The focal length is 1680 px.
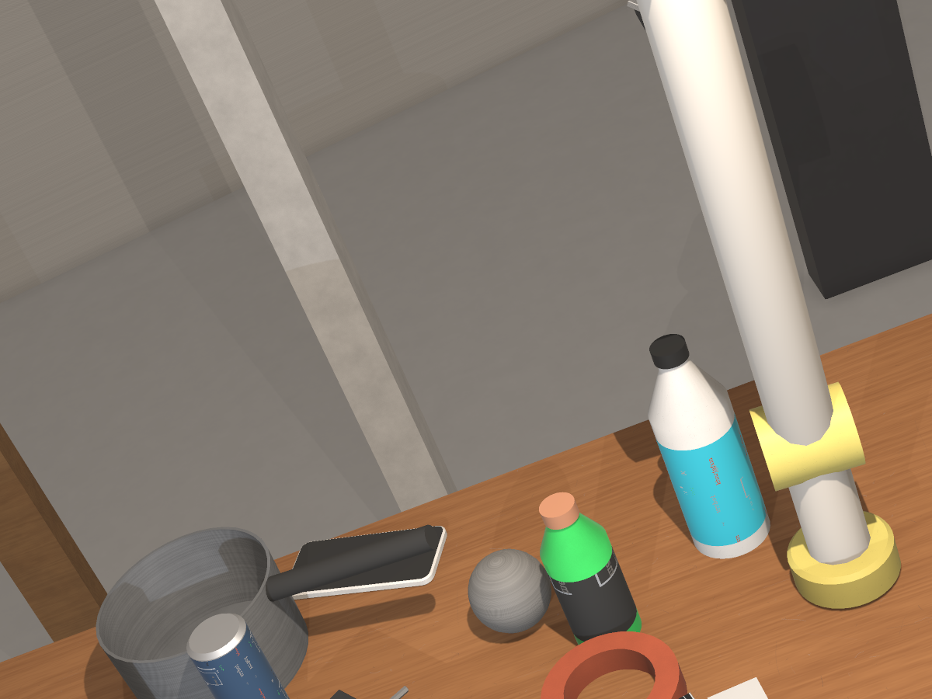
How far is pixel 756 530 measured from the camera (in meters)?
1.435

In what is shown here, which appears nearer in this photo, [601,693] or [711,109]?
[711,109]

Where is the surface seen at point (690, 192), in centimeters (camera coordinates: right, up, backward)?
(51.4, 36.0, -384.6)

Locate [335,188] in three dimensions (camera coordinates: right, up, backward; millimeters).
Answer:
(-349, 432, -4511)

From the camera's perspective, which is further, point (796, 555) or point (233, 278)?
point (233, 278)

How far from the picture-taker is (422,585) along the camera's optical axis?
155.3 centimetres

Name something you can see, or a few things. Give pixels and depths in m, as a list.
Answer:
- bottle [585, 572]: 1.348 m
- pot [219, 585]: 1.610 m

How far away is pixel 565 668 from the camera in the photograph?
1.368 m

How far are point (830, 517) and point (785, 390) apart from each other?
14.5cm

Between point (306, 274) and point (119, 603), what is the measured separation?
1093mm

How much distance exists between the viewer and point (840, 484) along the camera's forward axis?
1301mm

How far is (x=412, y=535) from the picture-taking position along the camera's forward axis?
141.4 centimetres

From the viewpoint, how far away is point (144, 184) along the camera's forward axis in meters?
4.634

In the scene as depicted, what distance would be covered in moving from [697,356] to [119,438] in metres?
1.364

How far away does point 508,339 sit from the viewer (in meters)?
3.609

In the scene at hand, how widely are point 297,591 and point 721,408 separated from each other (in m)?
0.403

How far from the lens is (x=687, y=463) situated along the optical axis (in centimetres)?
138.7

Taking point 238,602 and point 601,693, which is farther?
point 238,602
